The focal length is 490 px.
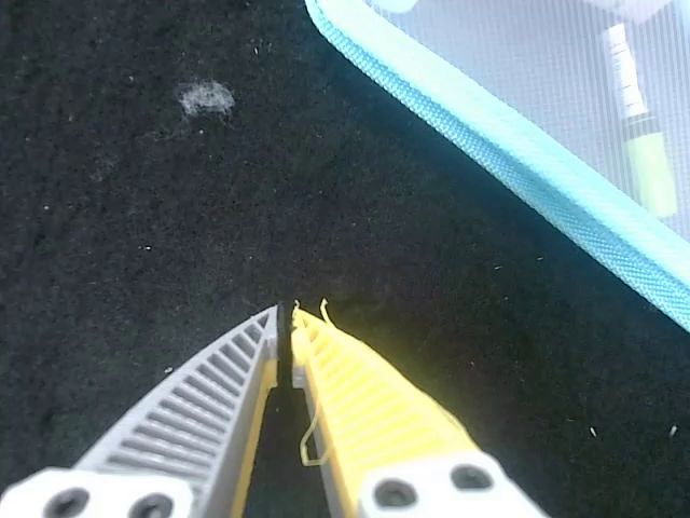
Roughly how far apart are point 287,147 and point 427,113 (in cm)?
4.4

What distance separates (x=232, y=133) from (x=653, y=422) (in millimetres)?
160

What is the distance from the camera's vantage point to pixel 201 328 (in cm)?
14.2

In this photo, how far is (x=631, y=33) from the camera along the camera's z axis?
169mm

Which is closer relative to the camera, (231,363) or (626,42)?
(231,363)

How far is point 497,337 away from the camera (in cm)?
15.3

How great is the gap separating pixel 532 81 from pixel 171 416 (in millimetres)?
148

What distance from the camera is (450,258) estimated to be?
0.504ft

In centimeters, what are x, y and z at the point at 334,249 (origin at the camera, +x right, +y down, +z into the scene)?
(0.1, -0.1, 15.0)

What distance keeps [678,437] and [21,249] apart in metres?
0.21

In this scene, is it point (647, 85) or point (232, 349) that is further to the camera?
point (647, 85)

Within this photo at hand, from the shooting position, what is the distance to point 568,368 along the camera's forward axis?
0.15m

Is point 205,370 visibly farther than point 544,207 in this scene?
No

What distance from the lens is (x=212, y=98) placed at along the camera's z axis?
0.15 m

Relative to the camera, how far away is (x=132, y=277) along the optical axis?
0.465 feet

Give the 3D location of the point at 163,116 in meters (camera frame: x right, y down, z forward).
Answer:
(-0.051, -0.041, 0.149)

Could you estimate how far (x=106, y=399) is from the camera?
0.448 feet

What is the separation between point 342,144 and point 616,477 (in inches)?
5.27

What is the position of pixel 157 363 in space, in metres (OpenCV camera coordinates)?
(-0.050, 0.031, 0.140)

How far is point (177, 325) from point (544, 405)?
11.4cm

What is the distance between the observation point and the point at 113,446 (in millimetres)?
84
